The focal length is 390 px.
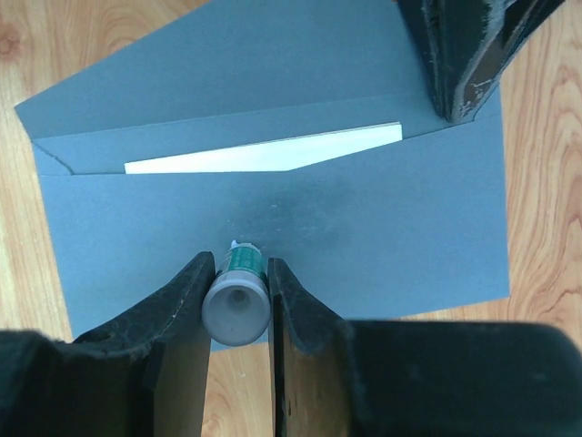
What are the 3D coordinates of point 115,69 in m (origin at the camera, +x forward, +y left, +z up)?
(0.162, 0.076, 0.064)

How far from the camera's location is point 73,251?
0.551 feet

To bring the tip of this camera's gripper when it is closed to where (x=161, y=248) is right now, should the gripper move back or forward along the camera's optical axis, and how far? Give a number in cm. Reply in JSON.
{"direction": "forward", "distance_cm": 2.7}

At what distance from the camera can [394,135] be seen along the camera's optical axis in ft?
0.628

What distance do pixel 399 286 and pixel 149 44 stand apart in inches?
6.47

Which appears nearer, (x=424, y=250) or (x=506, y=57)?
(x=506, y=57)

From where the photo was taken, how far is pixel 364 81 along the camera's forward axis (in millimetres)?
186

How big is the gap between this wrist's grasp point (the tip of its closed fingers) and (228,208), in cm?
4.0

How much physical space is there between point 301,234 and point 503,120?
0.117 meters

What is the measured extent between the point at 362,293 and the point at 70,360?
0.171 m

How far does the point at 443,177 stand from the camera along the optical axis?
0.199m

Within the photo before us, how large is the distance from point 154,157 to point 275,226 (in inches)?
2.53

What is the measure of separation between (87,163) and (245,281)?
0.103m

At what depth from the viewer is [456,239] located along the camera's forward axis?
206 millimetres

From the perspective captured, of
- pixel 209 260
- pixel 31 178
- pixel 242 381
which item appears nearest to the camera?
pixel 209 260

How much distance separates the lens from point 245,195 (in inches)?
7.10

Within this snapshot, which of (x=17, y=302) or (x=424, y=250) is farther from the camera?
(x=424, y=250)

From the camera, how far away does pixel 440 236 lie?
0.204 metres

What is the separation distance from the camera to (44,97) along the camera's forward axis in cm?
15.7

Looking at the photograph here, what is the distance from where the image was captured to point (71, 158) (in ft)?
0.536

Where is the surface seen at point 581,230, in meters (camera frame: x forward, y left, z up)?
(0.221, -0.154, -0.007)

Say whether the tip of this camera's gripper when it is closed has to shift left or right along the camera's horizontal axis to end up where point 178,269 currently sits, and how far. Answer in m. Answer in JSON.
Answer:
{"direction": "left", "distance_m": 0.033}

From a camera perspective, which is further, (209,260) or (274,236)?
(274,236)

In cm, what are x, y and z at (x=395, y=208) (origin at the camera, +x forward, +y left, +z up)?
(19.6, -5.0, 0.5)

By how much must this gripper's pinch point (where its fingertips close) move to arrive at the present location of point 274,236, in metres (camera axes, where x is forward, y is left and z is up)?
(0.037, -0.011, 0.009)

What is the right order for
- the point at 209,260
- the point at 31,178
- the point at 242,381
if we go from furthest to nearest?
1. the point at 242,381
2. the point at 31,178
3. the point at 209,260

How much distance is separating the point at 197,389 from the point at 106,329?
1.61 inches
